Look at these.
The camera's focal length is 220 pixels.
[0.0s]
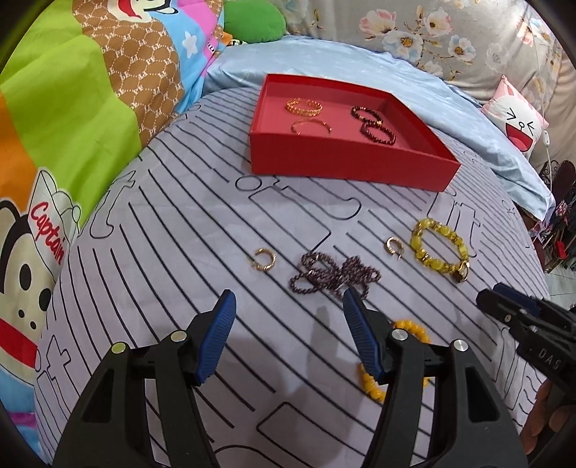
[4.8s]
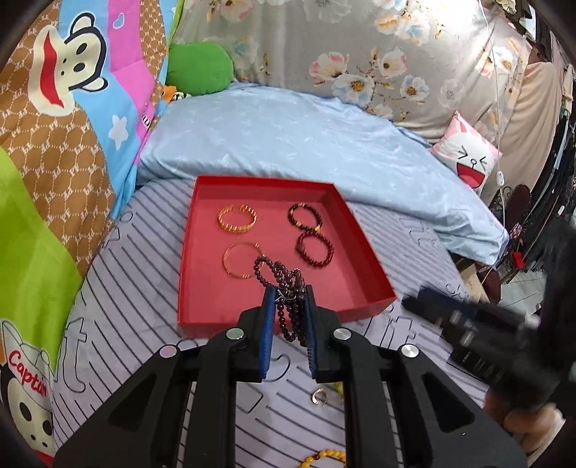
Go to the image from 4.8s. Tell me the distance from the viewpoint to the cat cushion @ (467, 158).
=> 81.7 centimetres
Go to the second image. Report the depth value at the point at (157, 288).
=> 22.9 centimetres
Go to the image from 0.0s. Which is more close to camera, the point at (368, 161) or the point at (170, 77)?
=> the point at (368, 161)
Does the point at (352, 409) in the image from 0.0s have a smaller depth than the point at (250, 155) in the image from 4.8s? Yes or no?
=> yes
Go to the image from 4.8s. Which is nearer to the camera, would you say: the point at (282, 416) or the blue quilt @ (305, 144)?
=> the point at (282, 416)
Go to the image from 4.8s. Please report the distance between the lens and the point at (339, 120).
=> 82.1 centimetres
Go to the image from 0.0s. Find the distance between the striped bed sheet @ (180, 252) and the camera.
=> 15.9 centimetres
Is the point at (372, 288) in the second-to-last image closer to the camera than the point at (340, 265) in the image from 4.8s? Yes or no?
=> yes
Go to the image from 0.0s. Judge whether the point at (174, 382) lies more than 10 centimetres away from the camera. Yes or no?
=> no
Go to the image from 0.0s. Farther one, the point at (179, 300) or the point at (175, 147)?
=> the point at (175, 147)
